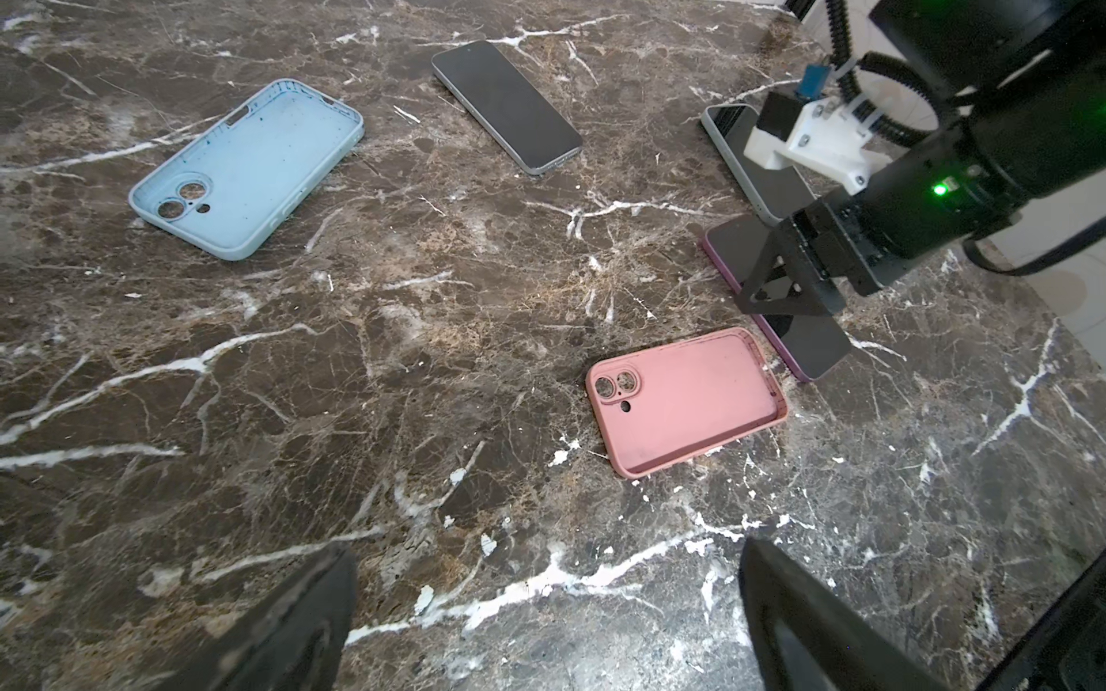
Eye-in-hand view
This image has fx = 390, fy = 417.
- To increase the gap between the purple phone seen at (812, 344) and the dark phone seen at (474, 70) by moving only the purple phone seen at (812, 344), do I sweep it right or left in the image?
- Right.
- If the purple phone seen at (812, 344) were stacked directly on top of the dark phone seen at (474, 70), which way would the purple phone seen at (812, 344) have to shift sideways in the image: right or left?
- Left.
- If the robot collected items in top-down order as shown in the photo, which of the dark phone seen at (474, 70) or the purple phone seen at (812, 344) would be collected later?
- The purple phone.
